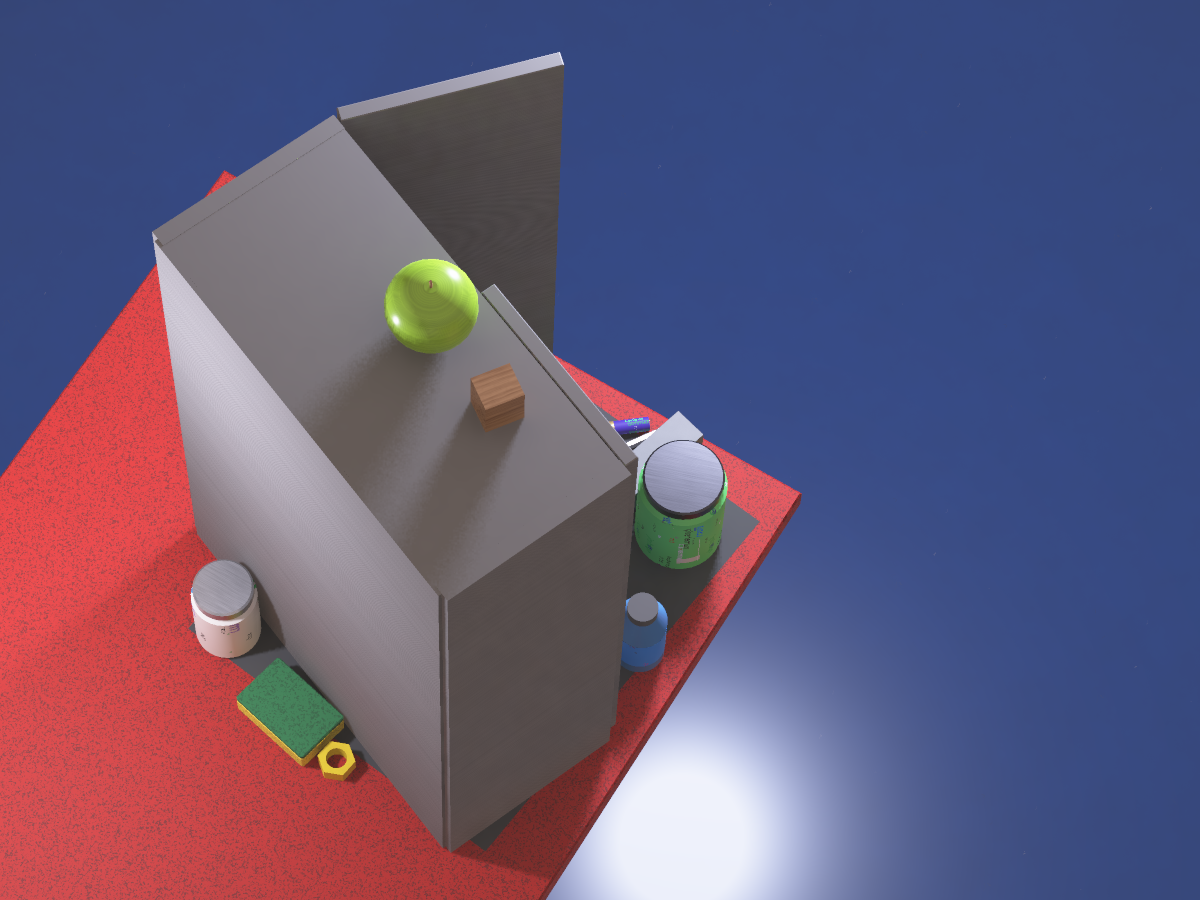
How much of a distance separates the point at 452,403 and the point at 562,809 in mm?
662

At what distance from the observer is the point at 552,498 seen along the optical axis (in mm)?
3630

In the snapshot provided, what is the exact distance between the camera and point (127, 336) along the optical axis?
438.8cm

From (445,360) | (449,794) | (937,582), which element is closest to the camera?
(445,360)

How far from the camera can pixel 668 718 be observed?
5.084m

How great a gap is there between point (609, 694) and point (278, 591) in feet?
1.081

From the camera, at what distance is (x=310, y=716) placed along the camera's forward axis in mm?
4195

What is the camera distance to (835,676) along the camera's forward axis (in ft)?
16.768

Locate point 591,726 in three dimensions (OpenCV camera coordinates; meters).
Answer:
(-0.008, 0.263, 4.146)

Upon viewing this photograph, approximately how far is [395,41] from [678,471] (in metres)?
1.396

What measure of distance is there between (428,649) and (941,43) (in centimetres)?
194.5

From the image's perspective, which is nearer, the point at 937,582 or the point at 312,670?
the point at 312,670

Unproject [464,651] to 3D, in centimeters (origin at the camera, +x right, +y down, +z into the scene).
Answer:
(-11.6, 17.2, 372.1)

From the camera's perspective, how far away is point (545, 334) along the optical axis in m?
4.289

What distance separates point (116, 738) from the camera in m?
4.212

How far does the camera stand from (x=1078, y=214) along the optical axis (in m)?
5.370

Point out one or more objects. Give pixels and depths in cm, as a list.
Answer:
- battery [631,425]: 434.7 cm
- nut [334,750]: 420.1 cm

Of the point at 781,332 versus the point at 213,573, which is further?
the point at 781,332
